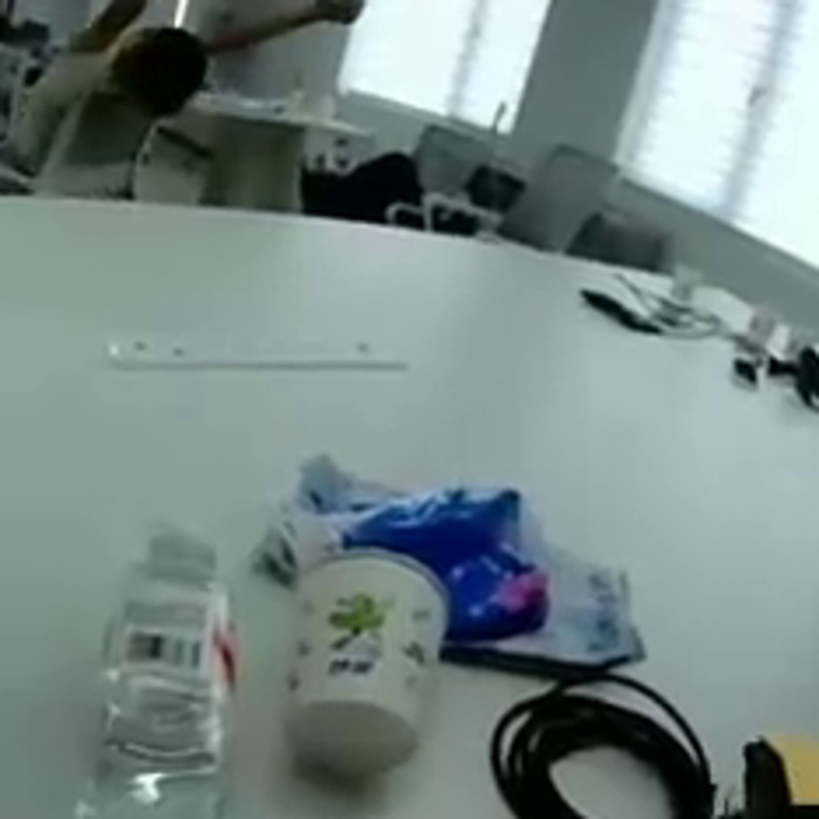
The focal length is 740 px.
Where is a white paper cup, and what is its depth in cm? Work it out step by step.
Pixel: (372, 610)
Edge pixels: (296, 658), (432, 669)
Apparent size = √((432 - 296)² + (669 - 658)²) = 136 px
Actual size ≈ 5.6 cm
Depth = focal length · actual size / apparent size = 740 · 5.6 / 136 = 30.5 cm
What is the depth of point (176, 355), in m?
0.63
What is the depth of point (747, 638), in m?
0.45
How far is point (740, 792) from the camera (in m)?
0.32
